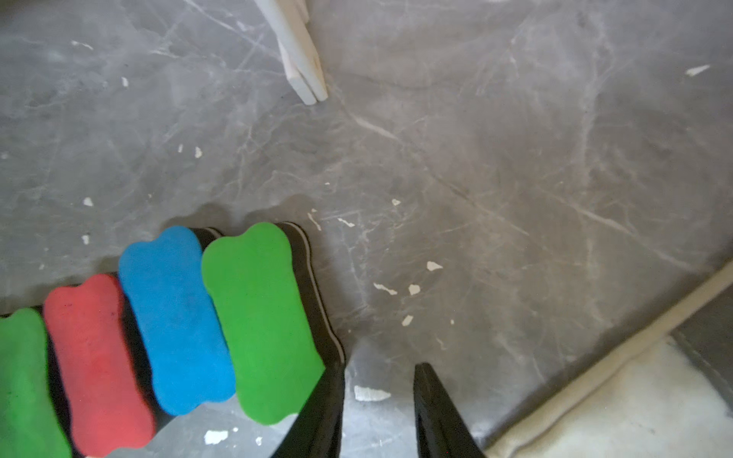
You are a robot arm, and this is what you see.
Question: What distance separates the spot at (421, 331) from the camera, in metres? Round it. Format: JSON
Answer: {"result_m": 0.12}

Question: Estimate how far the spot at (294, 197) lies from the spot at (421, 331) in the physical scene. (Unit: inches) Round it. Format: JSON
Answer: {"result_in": 3}

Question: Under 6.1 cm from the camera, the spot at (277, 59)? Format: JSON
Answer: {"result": false}

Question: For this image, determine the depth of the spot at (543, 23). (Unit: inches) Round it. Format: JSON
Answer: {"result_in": 4}

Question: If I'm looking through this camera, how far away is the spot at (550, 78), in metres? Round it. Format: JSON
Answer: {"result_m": 0.11}

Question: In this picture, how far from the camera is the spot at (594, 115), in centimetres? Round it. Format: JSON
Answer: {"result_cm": 11}

